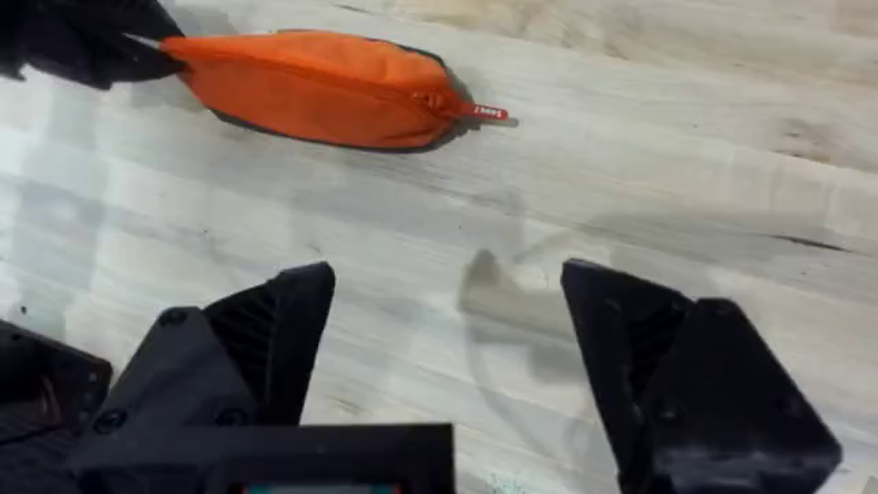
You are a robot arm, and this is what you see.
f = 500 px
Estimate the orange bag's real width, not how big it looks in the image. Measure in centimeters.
Maybe 8.3 centimetres.
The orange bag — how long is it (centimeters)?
Somewhere around 24.6 centimetres.
